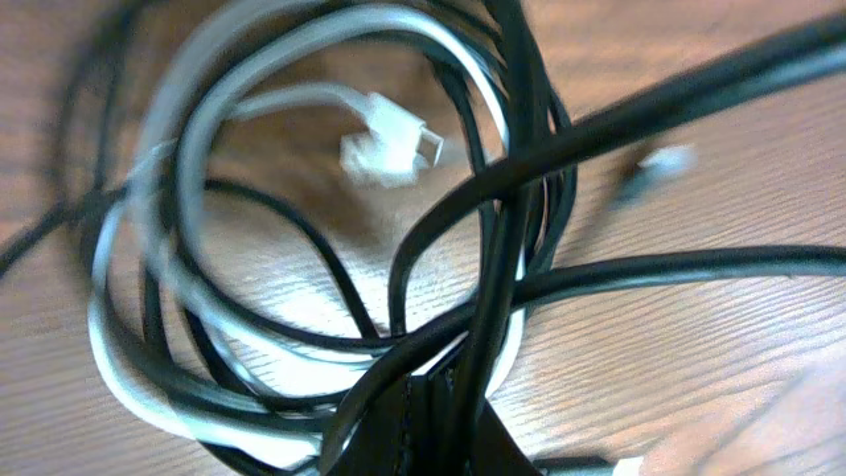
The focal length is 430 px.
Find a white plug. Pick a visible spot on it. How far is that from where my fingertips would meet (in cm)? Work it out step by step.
Where the fingertips would meet: pixel (421, 390), depth: about 9.5 cm
White plug: pixel (389, 152), depth: about 16.8 cm
Ahead = object depth - fingertip depth = 16.8 - 9.5 = 7.3 cm
Right of the fingertips: about -1.3 cm
Down from the fingertips: about -6.7 cm
Distance = sqrt(ahead^2 + right^2 + down^2) = sqrt(7.3^2 + (-1.3)^2 + (-6.7)^2) = 10.0 cm
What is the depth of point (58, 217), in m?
0.143
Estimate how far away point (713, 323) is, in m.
0.238
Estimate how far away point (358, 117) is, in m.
0.163
